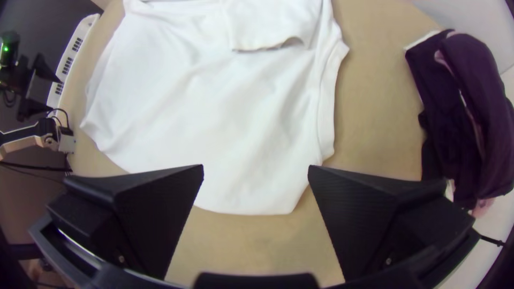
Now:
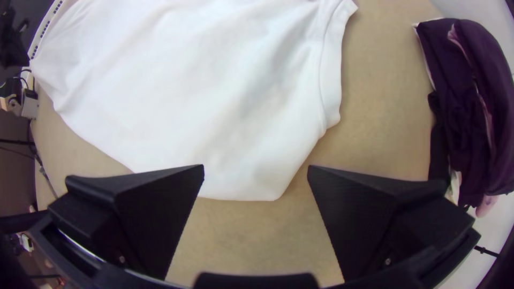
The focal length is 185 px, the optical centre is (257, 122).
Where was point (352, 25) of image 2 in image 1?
[345, 65]
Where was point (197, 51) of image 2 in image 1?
[224, 109]
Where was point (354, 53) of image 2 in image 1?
[347, 92]
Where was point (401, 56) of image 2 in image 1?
[391, 84]
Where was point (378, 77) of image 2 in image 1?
[369, 110]
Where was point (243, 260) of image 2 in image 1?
[268, 261]
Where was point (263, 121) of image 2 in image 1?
[277, 160]
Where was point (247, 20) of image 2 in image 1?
[258, 80]
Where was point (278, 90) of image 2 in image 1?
[285, 136]
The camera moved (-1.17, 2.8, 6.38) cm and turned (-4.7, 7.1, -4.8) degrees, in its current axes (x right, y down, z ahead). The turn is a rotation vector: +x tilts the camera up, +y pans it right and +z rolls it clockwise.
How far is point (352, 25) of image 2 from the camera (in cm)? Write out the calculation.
In image 1: (345, 65)
Lens distortion: too large to triangulate
Estimated depth ~ 18.7 cm
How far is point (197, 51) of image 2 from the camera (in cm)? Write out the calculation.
In image 1: (224, 109)
Lens distortion: too large to triangulate
Estimated depth ~ 16.1 cm
